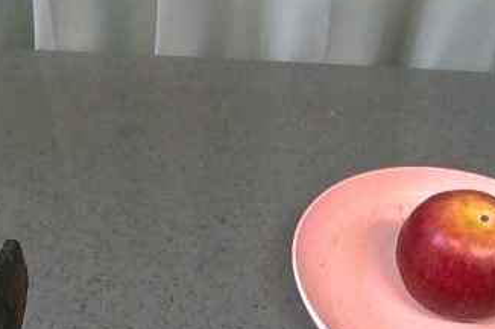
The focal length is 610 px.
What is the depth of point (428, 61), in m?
0.723
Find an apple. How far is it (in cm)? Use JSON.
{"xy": [463, 237], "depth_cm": 35.6}
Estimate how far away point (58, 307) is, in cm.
40.3
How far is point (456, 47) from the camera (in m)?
0.706
